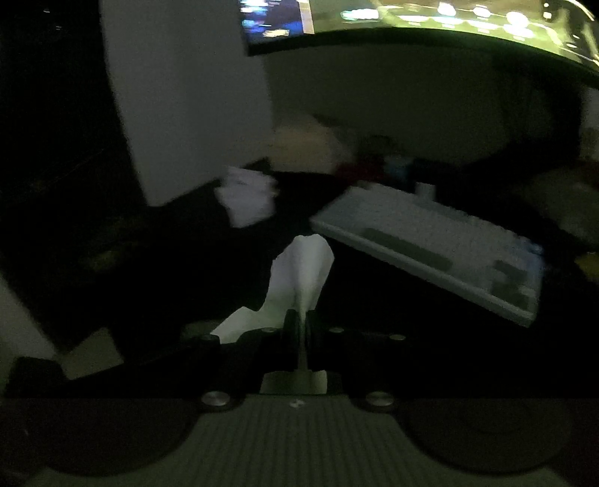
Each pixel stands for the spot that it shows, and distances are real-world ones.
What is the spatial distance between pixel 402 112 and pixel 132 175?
1094 millimetres

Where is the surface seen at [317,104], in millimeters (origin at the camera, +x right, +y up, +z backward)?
(50, 345, -613)

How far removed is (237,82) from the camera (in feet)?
2.439

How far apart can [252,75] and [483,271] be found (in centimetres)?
75.5

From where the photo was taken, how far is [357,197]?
40.6 centimetres

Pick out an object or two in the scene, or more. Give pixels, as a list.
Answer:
- white tissue (303, 273)

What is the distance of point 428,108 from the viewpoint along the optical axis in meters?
0.439

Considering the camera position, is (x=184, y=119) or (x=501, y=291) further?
(x=184, y=119)

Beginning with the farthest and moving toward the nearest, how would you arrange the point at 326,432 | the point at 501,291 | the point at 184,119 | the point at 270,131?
the point at 184,119 → the point at 270,131 → the point at 501,291 → the point at 326,432

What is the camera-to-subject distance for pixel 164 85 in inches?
36.00

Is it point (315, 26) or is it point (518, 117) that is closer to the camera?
point (315, 26)

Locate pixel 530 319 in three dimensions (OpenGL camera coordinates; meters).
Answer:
(0.243, -0.074, -0.208)

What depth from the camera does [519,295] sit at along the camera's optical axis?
0.756 ft

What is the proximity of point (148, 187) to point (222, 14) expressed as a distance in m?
0.808

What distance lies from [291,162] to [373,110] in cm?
21.0

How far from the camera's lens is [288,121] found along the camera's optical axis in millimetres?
525

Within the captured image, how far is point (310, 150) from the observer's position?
1.618 ft

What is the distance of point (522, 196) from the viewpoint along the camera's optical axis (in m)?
0.379
